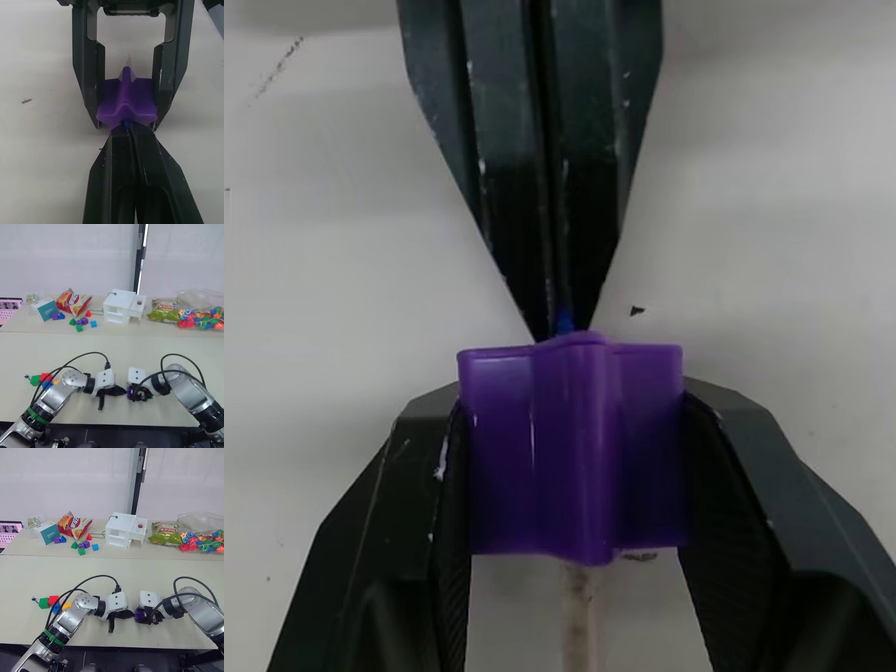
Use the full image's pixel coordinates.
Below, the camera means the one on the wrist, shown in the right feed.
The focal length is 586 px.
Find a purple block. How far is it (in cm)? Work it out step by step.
Position in the image: (569, 447)
Edges: (570, 335), (580, 564)
Span in the image = √((580 - 570)² + (564 - 335)²) = 229 px
Actual span ≈ 3.0 cm
Depth = focal length × actual span / span in the image = 586 × 3.0 / 229 = 7.7 cm
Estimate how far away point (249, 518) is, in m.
0.100
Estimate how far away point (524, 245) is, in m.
0.083
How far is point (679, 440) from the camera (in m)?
0.081
